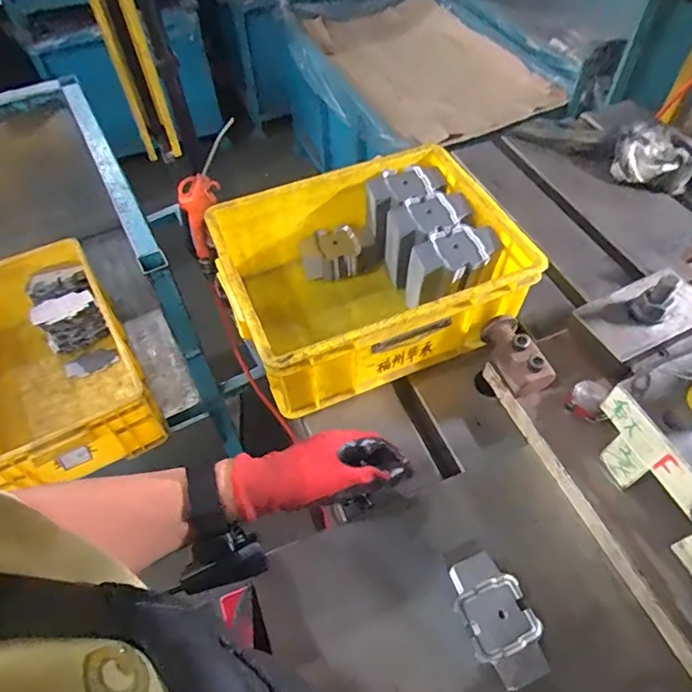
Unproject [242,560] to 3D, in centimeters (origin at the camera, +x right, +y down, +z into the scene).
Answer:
(-9.1, 18.9, 44.3)

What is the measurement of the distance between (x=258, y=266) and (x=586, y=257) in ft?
1.584

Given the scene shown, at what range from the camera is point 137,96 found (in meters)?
0.839

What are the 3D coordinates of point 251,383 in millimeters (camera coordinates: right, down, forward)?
(-230, 91, 1220)

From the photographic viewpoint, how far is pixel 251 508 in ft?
1.450

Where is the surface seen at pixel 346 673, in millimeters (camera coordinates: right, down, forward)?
(1, 297, 455)

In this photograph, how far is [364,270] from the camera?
29.24 inches

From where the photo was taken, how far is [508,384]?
22.97 inches

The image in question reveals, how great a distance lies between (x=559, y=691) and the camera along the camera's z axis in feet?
1.464

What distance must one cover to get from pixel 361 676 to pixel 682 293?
22.11 inches

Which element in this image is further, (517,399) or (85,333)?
(85,333)

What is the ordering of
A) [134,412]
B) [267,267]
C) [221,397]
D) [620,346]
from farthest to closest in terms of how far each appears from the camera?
1. [221,397]
2. [134,412]
3. [267,267]
4. [620,346]

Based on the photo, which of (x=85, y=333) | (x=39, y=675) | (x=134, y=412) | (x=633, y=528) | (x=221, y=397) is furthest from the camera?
(x=85, y=333)

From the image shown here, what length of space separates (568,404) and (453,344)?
0.152 m

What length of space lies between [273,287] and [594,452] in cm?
46.6

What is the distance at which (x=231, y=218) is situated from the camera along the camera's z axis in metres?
0.696

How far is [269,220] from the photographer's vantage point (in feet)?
2.344

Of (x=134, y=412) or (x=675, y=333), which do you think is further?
(x=134, y=412)

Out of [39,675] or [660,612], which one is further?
[660,612]

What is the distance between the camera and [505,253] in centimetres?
63.2

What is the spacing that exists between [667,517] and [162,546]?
479mm

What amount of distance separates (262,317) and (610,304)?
45.7 centimetres

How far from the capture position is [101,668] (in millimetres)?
220
